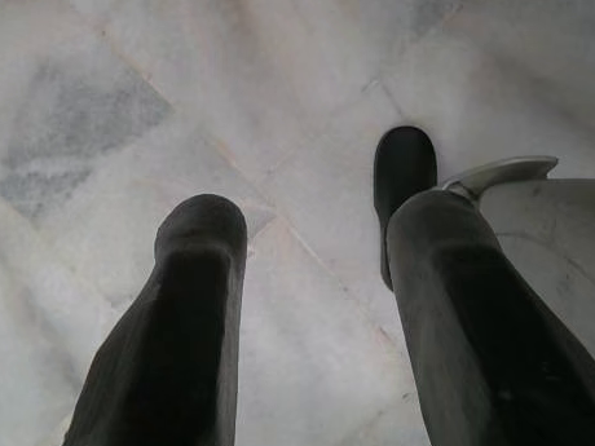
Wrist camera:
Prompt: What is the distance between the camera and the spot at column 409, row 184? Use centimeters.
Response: ~57.2 cm

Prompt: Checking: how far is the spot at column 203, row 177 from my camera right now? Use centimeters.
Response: ~62.0 cm

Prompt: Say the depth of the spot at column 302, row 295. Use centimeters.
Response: ~63.3 cm

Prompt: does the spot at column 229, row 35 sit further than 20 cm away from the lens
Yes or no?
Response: Yes

